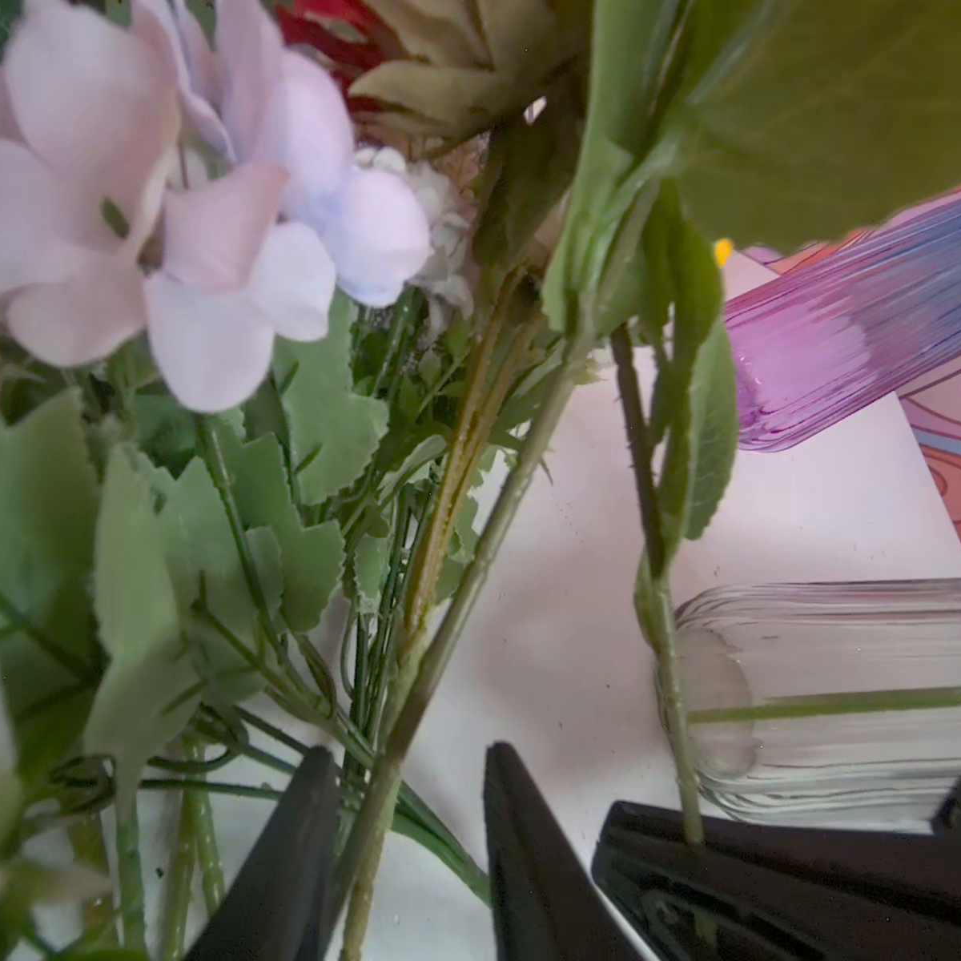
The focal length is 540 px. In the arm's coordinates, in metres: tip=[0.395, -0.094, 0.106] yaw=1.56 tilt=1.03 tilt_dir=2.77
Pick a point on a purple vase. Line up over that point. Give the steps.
Purple vase: pixel (910, 298)
Where the gripper would land: (367, 781)
Error right in the image ≈ 0.293 m
Error up in the image ≈ 0.211 m
Image right, in the arm's axes = (cos(yaw), sin(yaw)) = (cos(1.56), sin(1.56)) = (0.011, 1.000)
Image up, in the arm's axes = (-sin(yaw), cos(yaw)) = (-1.000, 0.011)
Move = error right * image right + error up * image up = 0.293 * (0.011, 1.000) + 0.211 * (-1.000, 0.011) = (-0.208, 0.295) m
New position = tip + move = (0.395, -0.094) + (-0.208, 0.295) = (0.187, 0.201) m
Distance to move = sqrt((-0.208)^2 + 0.295^2) = 0.361 m
Lined up already (within 0.02 m)? 0.361 >= 0.02, so no
